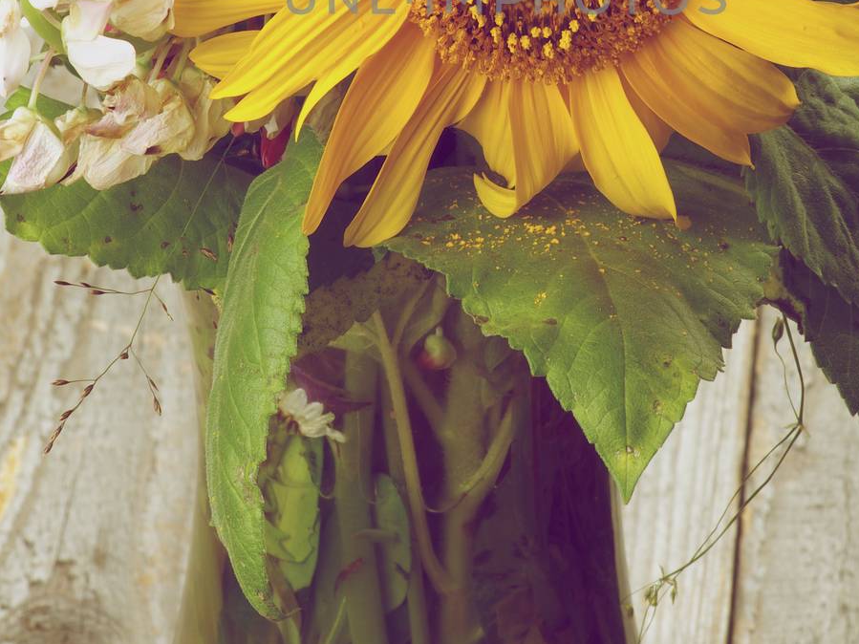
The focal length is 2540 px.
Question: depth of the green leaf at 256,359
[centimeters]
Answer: Its depth is about 44.0 centimeters.

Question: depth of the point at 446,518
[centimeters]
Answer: Its depth is about 52.6 centimeters.

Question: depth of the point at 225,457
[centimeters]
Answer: Its depth is about 44.4 centimeters.

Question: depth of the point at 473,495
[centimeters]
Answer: Its depth is about 52.8 centimeters.

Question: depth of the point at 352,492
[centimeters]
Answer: Its depth is about 52.1 centimeters.

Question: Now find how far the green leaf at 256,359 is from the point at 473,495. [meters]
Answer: roughly 0.103 meters

